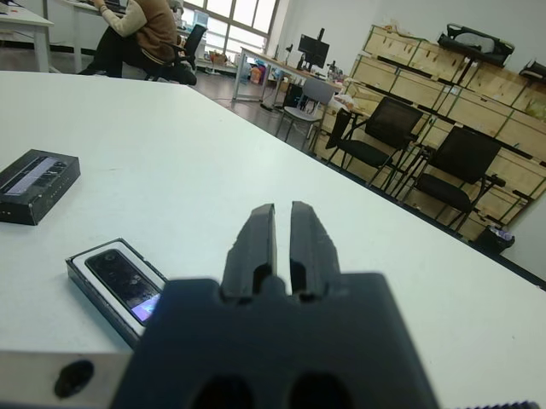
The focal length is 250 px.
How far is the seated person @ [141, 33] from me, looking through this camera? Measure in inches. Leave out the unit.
73.0
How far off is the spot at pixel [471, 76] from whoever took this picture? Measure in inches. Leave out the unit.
82.9
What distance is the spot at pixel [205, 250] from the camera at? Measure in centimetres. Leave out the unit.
30.3
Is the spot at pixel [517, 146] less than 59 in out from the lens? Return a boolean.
False
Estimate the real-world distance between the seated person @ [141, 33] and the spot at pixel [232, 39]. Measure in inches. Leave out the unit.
118.7
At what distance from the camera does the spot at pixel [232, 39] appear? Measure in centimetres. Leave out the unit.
433.4
